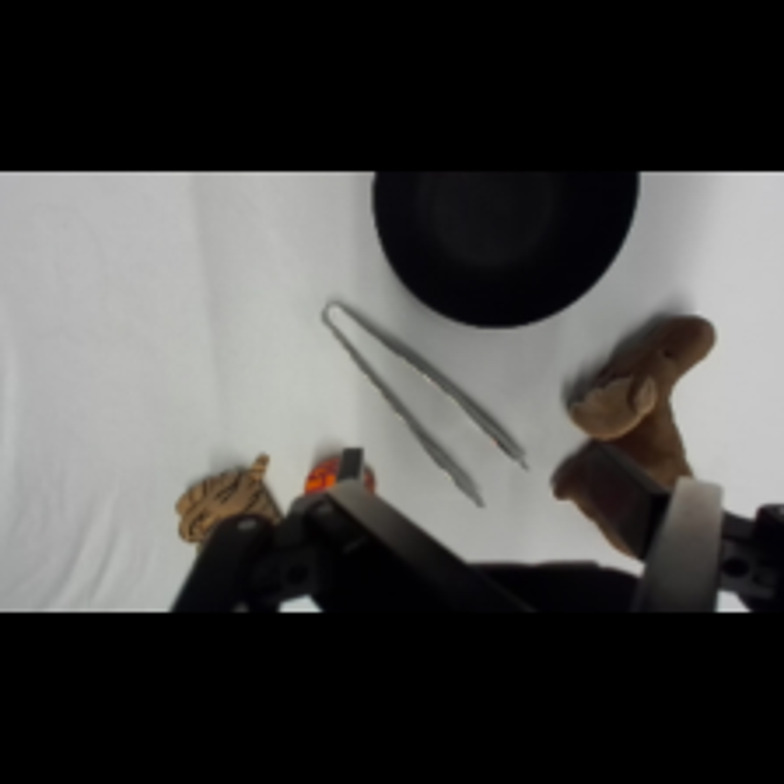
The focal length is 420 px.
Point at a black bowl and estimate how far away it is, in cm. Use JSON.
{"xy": [481, 250], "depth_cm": 35.1}
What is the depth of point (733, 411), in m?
0.381
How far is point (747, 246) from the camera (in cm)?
34.0
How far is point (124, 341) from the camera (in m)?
0.396
